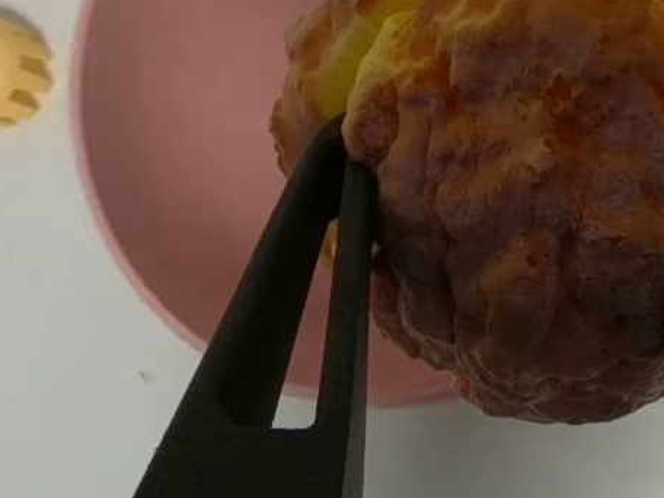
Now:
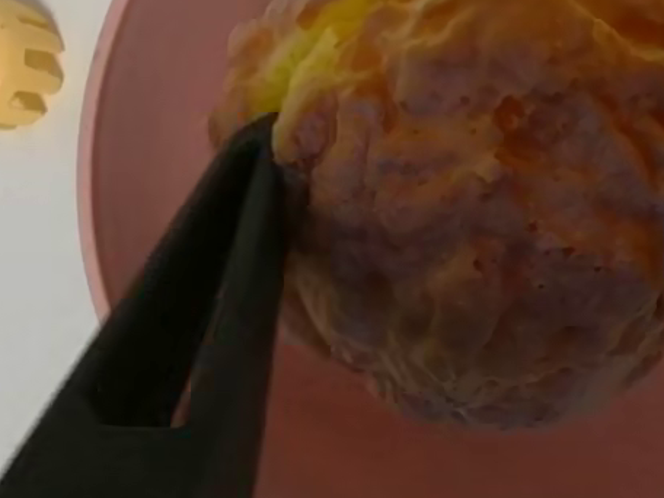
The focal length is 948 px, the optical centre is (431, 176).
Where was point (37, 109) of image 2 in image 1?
[32, 106]
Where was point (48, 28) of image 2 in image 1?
[37, 40]
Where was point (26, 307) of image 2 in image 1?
[30, 268]
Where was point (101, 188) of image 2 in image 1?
[87, 114]
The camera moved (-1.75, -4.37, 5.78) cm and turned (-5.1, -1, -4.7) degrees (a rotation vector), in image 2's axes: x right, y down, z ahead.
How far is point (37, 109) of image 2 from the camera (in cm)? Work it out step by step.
Same point in image 1: (32, 106)
Lens distortion: small
Without the rotation = (32, 106) rotated by (5.1, 1, 4.7) degrees = (57, -11)
Parallax in y = -11 − 109 = -120 px
Pixels from centre = -11 − 176 = -187 px
Depth = (focal length × move down − pixels from centre × move ahead) ÷ parallax = (948 × (-4.37) − (-187) × 5.78) ÷ (-120) = (-4142.76 − (-1080.86)) ÷ (-120) = -3061.9 ÷ (-120) = 25.5 cm
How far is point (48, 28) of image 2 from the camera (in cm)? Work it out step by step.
Same point in image 1: (37, 40)
Lens distortion: small
Without the rotation = (37, 40) rotated by (5.1, 1, 4.7) degrees = (65, -78)
Parallax in y = -78 − 28 = -106 px
Pixels from centre = -78 − 176 = -254 px
Depth = (focal length × move down − pixels from centre × move ahead) ÷ parallax = (948 × (-4.37) − (-254) × 5.78) ÷ (-106) = (-4142.76 − (-1468.12)) ÷ (-106) = -2674.64 ÷ (-106) = 25.2 cm
